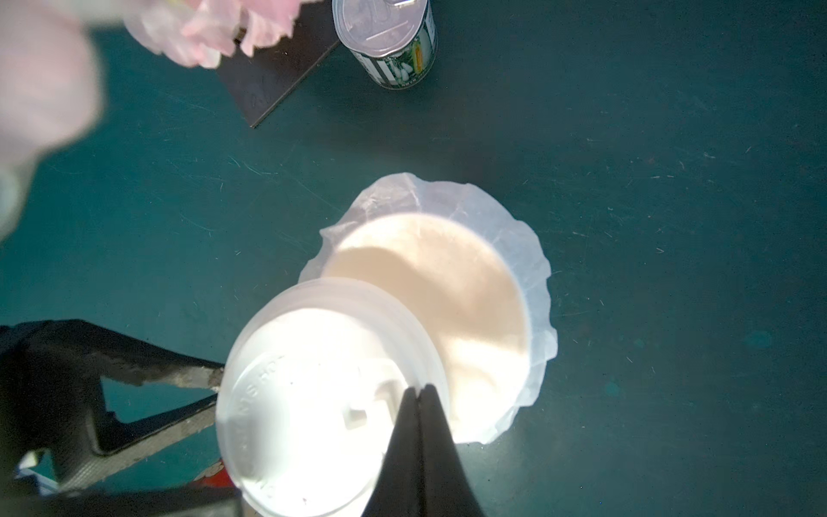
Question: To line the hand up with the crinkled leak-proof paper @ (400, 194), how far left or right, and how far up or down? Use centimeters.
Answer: left by 0.6 cm, up by 5.5 cm

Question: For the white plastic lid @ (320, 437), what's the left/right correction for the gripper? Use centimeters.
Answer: left by 2.8 cm

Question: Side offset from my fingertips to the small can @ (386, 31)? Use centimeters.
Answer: left by 2.3 cm

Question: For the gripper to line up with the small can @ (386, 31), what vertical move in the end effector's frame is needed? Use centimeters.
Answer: up by 12.8 cm

